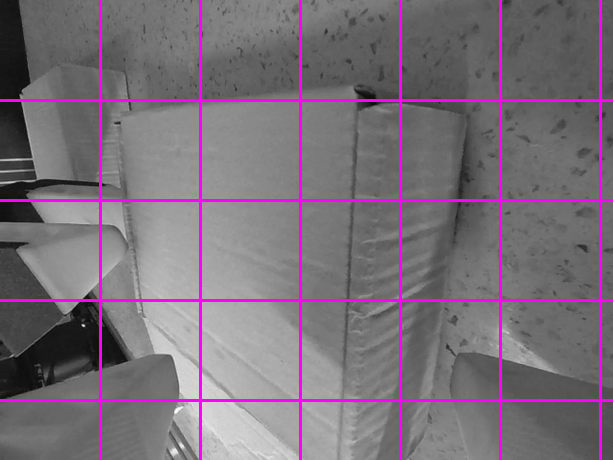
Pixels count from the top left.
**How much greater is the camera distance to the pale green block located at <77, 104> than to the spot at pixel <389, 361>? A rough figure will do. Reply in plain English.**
The gap is 6 inches.

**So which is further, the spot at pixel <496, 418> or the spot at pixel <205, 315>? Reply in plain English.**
It's the spot at pixel <205, 315>.

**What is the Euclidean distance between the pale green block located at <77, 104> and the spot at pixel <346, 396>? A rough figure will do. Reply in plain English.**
Estimated: 10 inches.

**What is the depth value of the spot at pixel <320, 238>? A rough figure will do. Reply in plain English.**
Roughly 3 inches from the viewpoint.

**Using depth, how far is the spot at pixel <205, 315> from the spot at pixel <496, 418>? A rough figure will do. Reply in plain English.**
approx 4 inches

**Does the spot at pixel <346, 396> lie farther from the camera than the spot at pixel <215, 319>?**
no

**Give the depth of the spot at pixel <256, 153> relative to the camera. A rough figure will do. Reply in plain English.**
It's roughly 4 inches from the lens.

